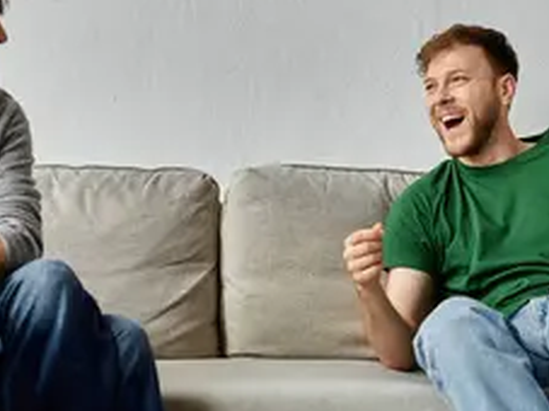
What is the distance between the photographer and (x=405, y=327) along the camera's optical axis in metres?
2.38

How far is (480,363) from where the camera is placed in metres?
2.09

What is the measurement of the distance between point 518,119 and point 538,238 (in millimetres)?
689

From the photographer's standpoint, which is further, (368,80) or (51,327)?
(368,80)

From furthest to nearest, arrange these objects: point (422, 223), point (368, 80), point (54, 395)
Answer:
1. point (368, 80)
2. point (422, 223)
3. point (54, 395)

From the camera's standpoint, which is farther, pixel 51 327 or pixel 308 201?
pixel 308 201

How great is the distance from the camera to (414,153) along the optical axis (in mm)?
3076

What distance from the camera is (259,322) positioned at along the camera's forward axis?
269cm

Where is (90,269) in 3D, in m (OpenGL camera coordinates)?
(-0.34, -0.12, -2.70)

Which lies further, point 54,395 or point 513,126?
point 513,126

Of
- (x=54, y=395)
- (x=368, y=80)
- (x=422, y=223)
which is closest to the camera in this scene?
(x=54, y=395)

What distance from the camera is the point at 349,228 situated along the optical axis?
275 cm

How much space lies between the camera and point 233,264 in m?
2.75

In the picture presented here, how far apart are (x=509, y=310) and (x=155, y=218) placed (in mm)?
717

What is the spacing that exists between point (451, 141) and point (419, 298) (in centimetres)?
30

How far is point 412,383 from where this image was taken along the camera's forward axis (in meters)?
2.24

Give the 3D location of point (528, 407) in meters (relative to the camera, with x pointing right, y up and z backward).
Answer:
(0.35, -0.28, -2.04)

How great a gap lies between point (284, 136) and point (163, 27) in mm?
332

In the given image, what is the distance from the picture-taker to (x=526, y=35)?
10.1 feet

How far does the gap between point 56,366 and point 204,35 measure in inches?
53.6

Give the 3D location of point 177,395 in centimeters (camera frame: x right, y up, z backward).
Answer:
(-14, -28, -216)

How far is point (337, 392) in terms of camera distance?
2.19 meters

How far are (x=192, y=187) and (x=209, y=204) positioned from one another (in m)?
0.05
